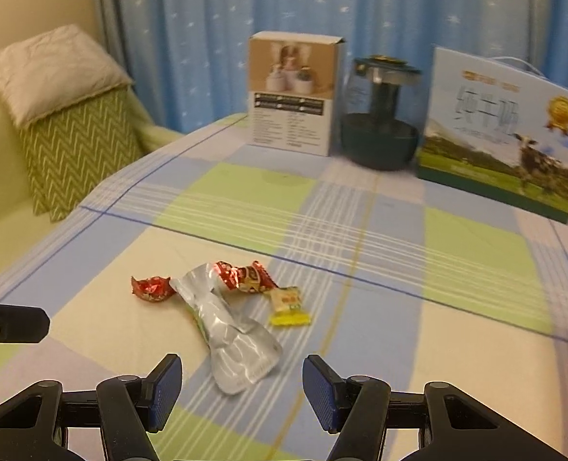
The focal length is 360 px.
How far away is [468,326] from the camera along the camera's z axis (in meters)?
0.279

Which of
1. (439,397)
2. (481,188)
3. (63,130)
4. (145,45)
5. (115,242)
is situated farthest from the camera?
(145,45)

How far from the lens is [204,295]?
267 mm

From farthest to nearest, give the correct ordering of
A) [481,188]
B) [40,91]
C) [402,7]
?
1. [40,91]
2. [402,7]
3. [481,188]

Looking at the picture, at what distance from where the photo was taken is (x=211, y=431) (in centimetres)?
19.7

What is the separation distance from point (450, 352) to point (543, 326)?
12.4 centimetres

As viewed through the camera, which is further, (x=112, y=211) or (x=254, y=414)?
(x=112, y=211)

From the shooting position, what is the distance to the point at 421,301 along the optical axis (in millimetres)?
302

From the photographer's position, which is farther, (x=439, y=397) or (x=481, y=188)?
(x=481, y=188)

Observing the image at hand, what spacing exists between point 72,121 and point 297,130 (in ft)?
2.646

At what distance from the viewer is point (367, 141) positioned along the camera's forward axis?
1.672 feet

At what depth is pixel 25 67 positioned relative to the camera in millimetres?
847

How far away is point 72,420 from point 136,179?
44.5 cm

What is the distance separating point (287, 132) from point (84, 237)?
339 mm

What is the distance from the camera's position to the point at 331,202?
43.6cm

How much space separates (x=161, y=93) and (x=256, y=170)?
989 mm

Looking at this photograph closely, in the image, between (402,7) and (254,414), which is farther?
(402,7)

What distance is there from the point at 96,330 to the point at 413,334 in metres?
0.257

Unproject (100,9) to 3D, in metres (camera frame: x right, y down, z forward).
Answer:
(-0.714, -0.957, 1.167)

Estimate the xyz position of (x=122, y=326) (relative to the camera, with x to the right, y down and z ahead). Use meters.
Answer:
(-0.129, 0.075, 0.263)

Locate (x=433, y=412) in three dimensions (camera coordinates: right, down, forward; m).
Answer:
(0.036, 0.041, 0.071)

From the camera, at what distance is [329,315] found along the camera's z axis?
286 mm

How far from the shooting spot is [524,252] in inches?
14.78
